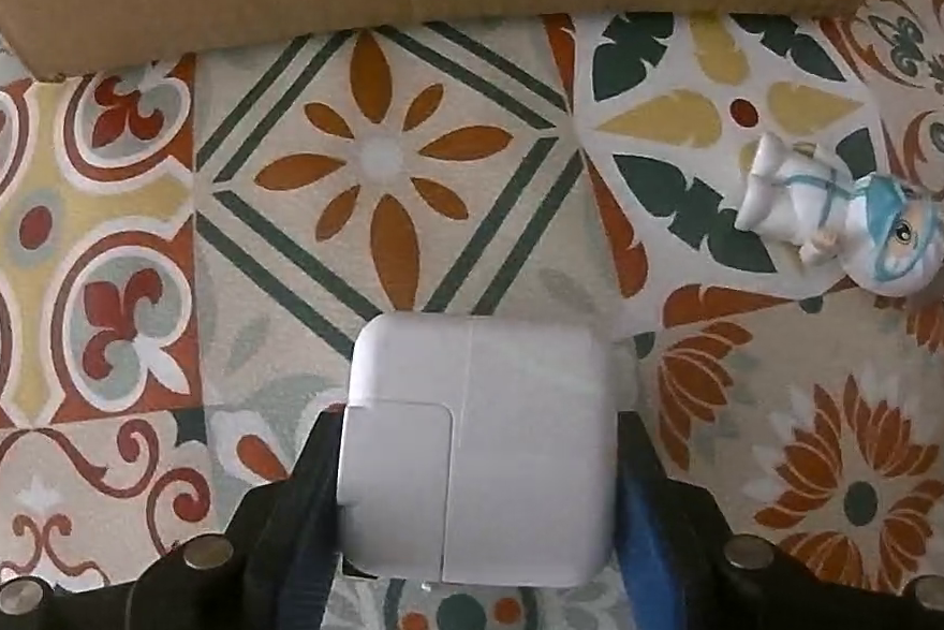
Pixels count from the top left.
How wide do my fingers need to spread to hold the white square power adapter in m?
It's about 0.042 m across.
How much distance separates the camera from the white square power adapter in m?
It's about 0.097 m away.
